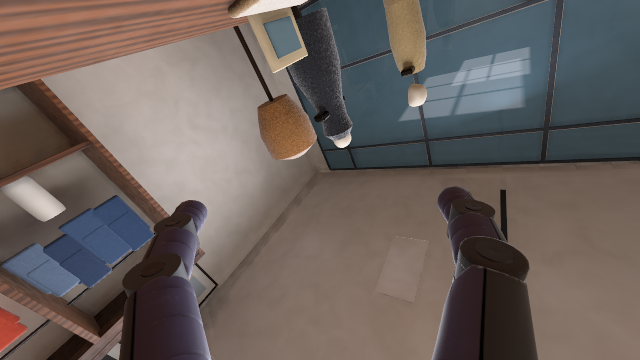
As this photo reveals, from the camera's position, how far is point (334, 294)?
2.855 metres

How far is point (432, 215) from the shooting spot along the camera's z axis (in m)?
3.269

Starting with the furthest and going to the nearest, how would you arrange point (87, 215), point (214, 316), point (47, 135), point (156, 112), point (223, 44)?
point (223, 44)
point (214, 316)
point (156, 112)
point (47, 135)
point (87, 215)

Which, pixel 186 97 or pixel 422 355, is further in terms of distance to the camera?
pixel 186 97

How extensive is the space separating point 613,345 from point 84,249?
4237 millimetres

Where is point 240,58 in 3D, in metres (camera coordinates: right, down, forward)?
(-1.367, -2.090, 4.016)

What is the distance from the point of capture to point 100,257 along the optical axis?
212.0cm

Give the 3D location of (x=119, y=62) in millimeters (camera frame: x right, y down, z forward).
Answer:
(-2345, -1374, 2730)

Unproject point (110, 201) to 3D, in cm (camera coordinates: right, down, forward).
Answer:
(-195.2, 20.0, 217.6)

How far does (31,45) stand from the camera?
406 mm

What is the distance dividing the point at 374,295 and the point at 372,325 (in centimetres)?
32.0

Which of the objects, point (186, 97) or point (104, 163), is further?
point (186, 97)

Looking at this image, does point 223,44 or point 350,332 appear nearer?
point 350,332

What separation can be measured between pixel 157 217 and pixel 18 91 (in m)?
1.560

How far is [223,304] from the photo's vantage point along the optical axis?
11.133 ft

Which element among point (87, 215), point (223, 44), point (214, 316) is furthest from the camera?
point (223, 44)

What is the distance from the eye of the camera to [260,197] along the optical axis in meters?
4.347

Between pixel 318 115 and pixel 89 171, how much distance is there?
8.081 ft

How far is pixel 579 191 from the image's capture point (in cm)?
273.8

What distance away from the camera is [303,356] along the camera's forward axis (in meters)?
2.418

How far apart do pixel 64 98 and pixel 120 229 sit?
1.490m

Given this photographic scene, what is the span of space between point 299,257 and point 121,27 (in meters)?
3.435

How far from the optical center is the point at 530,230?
2.586m
